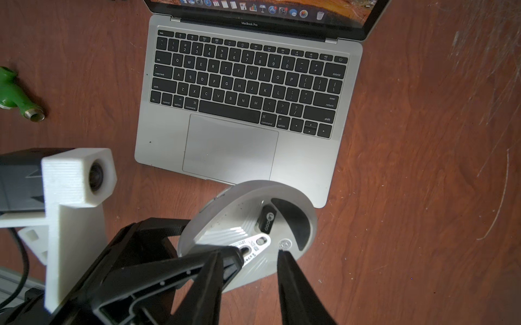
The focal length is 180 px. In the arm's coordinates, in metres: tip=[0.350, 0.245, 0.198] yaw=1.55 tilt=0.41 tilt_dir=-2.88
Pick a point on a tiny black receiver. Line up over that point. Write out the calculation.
Tiny black receiver: at (268, 213)
Going straight down, the gripper lands at: (258, 231)
Error right in the image ≈ 0.008 m
Error up in the image ≈ 0.012 m
Image right, in the arm's axes = (cos(yaw), sin(yaw)) = (cos(1.55), sin(1.55)) = (0.021, 1.000)
Image up, in the arm's axes = (-sin(yaw), cos(yaw)) = (-1.000, 0.021)
Move = error right × image right + error up × image up = 0.008 × (0.021, 1.000) + 0.012 × (-1.000, 0.021) = (-0.012, 0.008) m
New position = tip + move = (0.350, 0.245) + (-0.012, 0.008) = (0.338, 0.253) m
Distance to move = √((-0.012)² + 0.008²) = 0.014 m
Lined up to begin with (within 0.02 m)? 0.014 < 0.02, so yes
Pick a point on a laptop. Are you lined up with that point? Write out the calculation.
Laptop: at (252, 67)
Going straight down, the gripper lands at: (258, 231)
Error right in the image ≈ -0.022 m
Error up in the image ≈ 0.162 m
Image right, in the arm's axes = (cos(yaw), sin(yaw)) = (cos(1.55), sin(1.55)) = (0.021, 1.000)
Image up, in the arm's axes = (-sin(yaw), cos(yaw)) = (-1.000, 0.021)
Move = error right × image right + error up × image up = -0.022 × (0.021, 1.000) + 0.162 × (-1.000, 0.021) = (-0.162, -0.019) m
New position = tip + move = (0.350, 0.245) + (-0.162, -0.019) = (0.188, 0.226) m
Distance to move = √((-0.162)² + (-0.019)²) = 0.163 m
Lined up (within 0.02 m)? 0.163 ≥ 0.02, so no
